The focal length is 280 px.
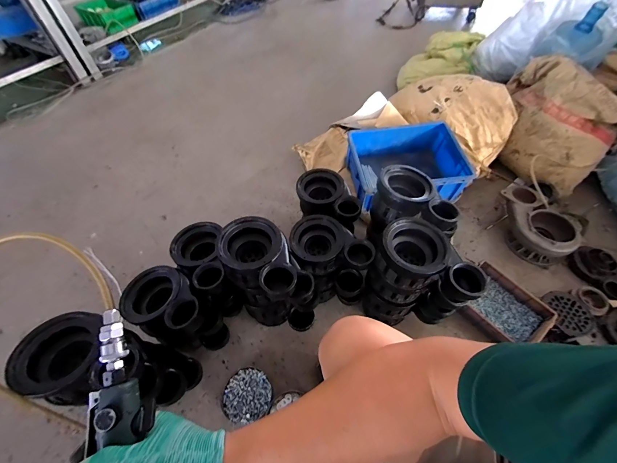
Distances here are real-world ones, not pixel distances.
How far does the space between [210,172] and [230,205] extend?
27.1cm

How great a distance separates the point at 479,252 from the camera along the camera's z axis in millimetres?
1014

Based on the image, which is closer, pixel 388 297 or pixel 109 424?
pixel 109 424

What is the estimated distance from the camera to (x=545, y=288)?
937 mm

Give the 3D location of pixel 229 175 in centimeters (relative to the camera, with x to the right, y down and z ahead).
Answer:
(-36.5, -25.7, 130.3)

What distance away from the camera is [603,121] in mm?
1043

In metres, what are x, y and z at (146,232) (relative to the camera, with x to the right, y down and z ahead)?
(-0.615, 0.002, 1.074)

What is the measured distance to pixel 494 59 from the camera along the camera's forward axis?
4.840 ft

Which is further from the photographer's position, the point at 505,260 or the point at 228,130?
the point at 228,130

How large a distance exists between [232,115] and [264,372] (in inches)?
50.21

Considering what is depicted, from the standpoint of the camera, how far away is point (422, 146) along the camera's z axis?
1.126m

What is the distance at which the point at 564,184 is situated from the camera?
108.0 centimetres

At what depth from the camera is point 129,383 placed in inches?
10.91

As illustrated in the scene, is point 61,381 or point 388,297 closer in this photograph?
point 61,381

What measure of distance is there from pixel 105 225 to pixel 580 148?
70.53 inches

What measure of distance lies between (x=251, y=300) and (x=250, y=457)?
18.34 inches

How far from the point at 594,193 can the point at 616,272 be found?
37.1 centimetres

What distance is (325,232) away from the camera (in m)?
0.768

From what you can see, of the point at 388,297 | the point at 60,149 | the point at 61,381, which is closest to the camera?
the point at 61,381

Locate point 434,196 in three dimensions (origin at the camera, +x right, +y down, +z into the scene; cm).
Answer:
(31.4, -8.7, 70.7)

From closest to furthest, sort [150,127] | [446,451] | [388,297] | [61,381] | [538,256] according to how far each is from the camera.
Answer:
[446,451] < [61,381] < [388,297] < [538,256] < [150,127]

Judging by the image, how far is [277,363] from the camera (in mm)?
806

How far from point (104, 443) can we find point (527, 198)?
1283 mm
